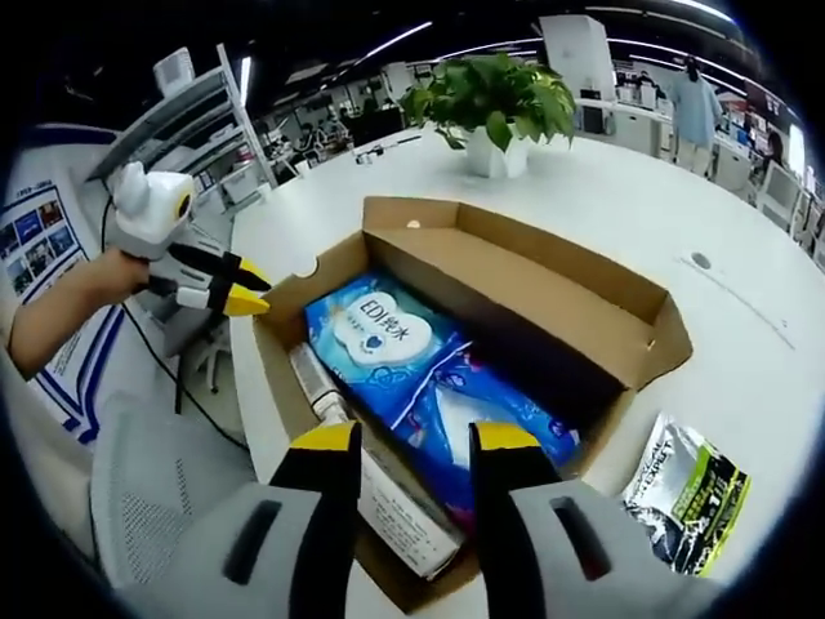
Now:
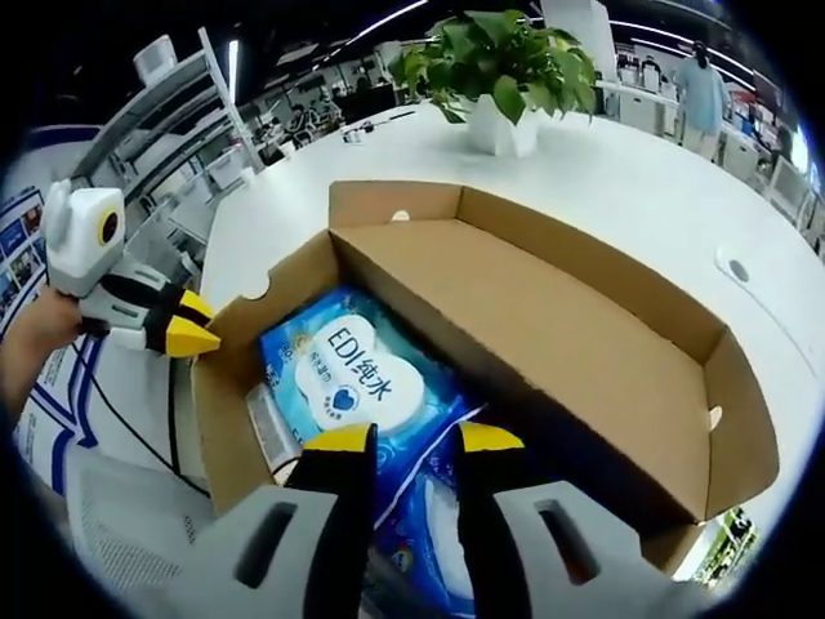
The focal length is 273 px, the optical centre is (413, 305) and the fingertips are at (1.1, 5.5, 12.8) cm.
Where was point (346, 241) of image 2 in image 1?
[377, 237]
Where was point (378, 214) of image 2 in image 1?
[398, 221]
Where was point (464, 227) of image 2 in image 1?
[462, 233]
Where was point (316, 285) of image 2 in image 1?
[350, 272]
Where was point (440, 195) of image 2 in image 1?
[443, 209]
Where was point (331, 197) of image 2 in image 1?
[365, 207]
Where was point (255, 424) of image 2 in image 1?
[297, 371]
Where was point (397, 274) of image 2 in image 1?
[416, 255]
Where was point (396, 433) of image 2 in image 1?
[411, 362]
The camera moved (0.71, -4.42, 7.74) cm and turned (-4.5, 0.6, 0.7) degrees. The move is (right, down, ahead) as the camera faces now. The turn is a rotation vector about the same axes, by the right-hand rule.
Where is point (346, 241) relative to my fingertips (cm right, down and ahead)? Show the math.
Same point in image 1: (377, 237)
Lens distortion: small
Without the rotation = (377, 237) rotated by (4.5, -0.6, -0.7) degrees = (372, 214)
Disparity in y = 214 - 241 = -27 px
Pixels from centre = 214 - 305 = -91 px
Depth = (focal length × move down - pixels from centre × move ahead) / disparity = (273 × (-4.42) - (-91) × 7.74) / (-27) = (-1206.66 - (-704.34)) / (-27) = -502.32 / (-27) = 18.6 cm
Right of the camera ≈ -4.8 cm
Down from the camera ≈ -4.5 cm
From the fingertips = (right, down, depth) - fingertips = (-4.8, -4.5, 18.6) - (1.1, 5.5, 12.8) = (-5.9, -10.0, 5.8) cm
Between the fingers? no
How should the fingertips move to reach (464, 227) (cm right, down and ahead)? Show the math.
Same point in image 1: (462, 233)
Lens distortion: small
Without the rotation = (462, 233) rotated by (4.5, -0.6, -0.7) degrees = (459, 209)
Disparity in y = 209 - 227 = -18 px
Pixels from centre = 209 - 305 = -96 px
Depth = (focal length × move down - pixels from centre × move ahead) / disparity = (273 × (-4.42) - (-96) × 7.74) / (-18) = (-1206.66 - (-743.04)) / (-18) = -463.62 / (-18) = 25.8 cm
Right of the camera ≈ 5.1 cm
Down from the camera ≈ -7.7 cm
From the fingertips = (right, down, depth) - fingertips = (5.1, -7.7, 25.8) - (1.1, 5.5, 12.8) = (4.0, -13.2, 13.0) cm
Between the fingers? no
